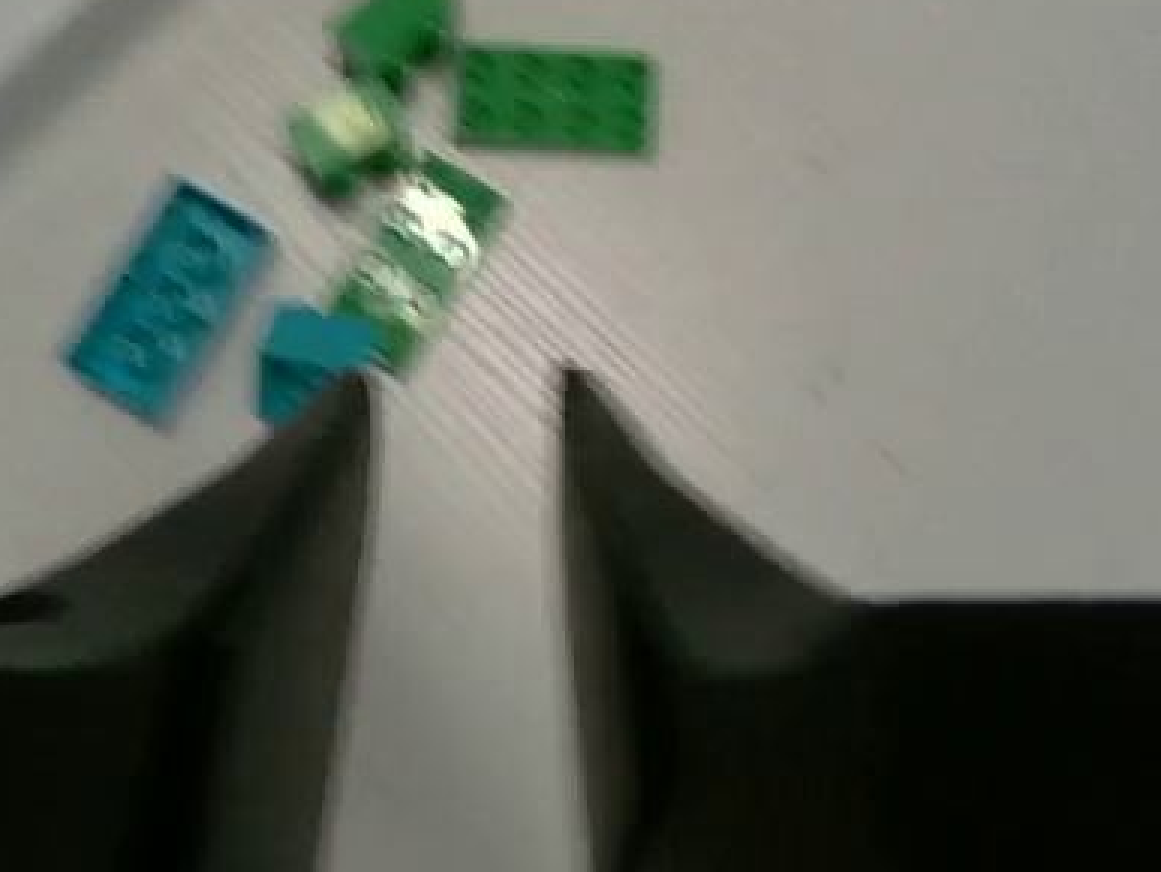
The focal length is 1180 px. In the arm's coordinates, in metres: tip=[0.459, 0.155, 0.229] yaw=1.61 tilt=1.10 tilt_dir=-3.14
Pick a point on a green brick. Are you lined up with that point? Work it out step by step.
Green brick: at (545, 97)
Where the gripper would land if lowered vertically: (438, 466)
Gap right in the picture ≈ 0.032 m
Gap up in the picture ≈ 0.115 m
Picture right, in the arm's axes = (cos(yaw), sin(yaw)) = (cos(1.61), sin(1.61)) = (-0.039, 0.999)
Picture up, in the arm's axes = (-sin(yaw), cos(yaw)) = (-0.999, -0.039)
Move = gap right × picture right + gap up × picture up = 0.032 × (-0.039, 0.999) + 0.115 × (-0.999, -0.039) = (-0.116, 0.027) m
Goal = tip + move = (0.459, 0.155) + (-0.116, 0.027) = (0.343, 0.182) m
Distance to move = √((-0.116)² + 0.027²) = 0.119 m
Lined up (within 0.02 m)? 0.119 ≥ 0.02, so no
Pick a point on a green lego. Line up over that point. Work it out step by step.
Green lego: at (404, 22)
Where the gripper would land if lowered vertically: (438, 466)
Gap right in the picture ≈ -0.014 m
Gap up in the picture ≈ 0.135 m
Picture right, in the arm's axes = (cos(yaw), sin(yaw)) = (cos(1.61), sin(1.61)) = (-0.039, 0.999)
Picture up, in the arm's axes = (-sin(yaw), cos(yaw)) = (-0.999, -0.039)
Move = gap right × picture right + gap up × picture up = -0.014 × (-0.039, 0.999) + 0.135 × (-0.999, -0.039) = (-0.134, -0.019) m
Goal = tip + move = (0.459, 0.155) + (-0.134, -0.019) = (0.325, 0.136) m
Distance to move = √((-0.134)² + (-0.019)²) = 0.135 m
Lined up before moving (within 0.02 m)? 0.135 ≥ 0.02, so no
